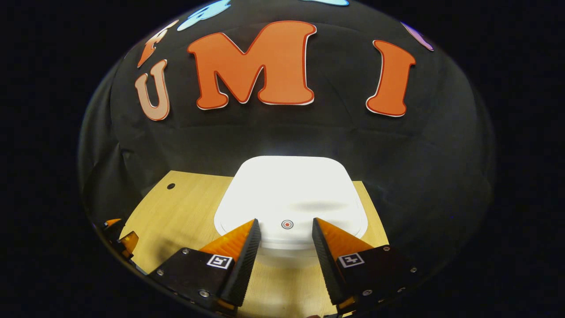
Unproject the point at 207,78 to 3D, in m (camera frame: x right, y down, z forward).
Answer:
(-0.211, -0.267, 0.285)

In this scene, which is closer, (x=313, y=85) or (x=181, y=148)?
(x=313, y=85)

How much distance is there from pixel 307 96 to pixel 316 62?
0.362 feet

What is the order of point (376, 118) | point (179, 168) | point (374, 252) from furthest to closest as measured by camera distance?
point (179, 168), point (376, 118), point (374, 252)

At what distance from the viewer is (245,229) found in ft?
0.402

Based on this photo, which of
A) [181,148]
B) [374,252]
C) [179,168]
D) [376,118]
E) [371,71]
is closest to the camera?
[374,252]

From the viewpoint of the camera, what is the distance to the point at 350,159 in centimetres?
49.0

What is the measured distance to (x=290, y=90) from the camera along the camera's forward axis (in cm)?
32.0

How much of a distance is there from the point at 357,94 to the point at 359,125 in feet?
0.379

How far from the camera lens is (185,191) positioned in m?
0.541

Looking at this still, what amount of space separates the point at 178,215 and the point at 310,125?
626 millimetres

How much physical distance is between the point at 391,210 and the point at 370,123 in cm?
52.4

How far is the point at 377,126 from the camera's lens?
0.368m

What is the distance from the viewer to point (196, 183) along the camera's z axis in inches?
23.51

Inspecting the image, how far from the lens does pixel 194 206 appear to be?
466mm

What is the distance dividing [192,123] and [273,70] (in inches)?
13.45

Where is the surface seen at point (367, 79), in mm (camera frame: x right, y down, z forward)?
(223, -252, 262)

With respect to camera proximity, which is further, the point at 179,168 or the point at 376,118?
the point at 179,168

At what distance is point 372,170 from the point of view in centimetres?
51.9

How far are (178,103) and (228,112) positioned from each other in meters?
0.206

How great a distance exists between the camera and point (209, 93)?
32.4 cm

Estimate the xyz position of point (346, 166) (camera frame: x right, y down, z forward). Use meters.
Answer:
(0.249, 0.015, 0.518)

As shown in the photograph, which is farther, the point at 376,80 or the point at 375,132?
the point at 375,132
